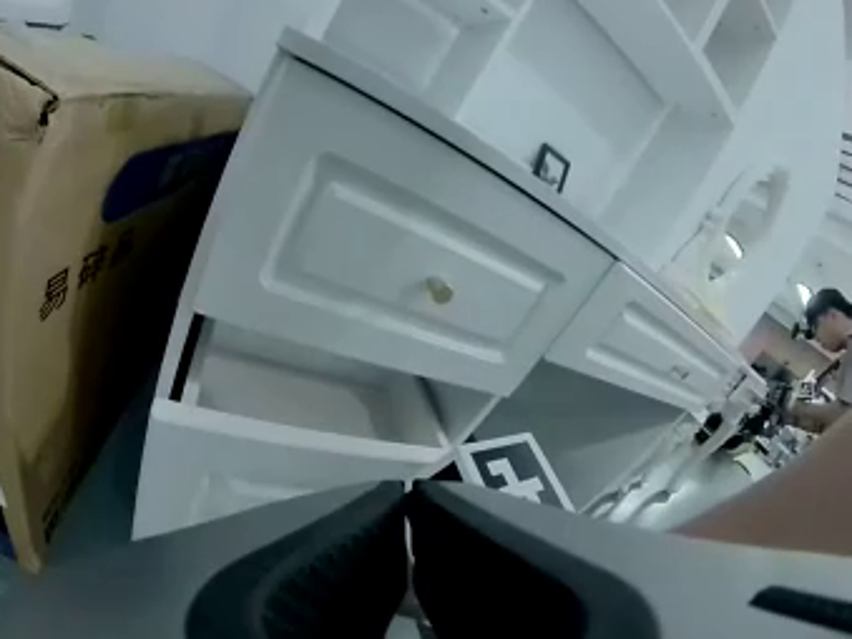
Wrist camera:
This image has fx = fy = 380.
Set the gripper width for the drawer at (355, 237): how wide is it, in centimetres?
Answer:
21.3
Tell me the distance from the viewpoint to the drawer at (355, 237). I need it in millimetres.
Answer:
313
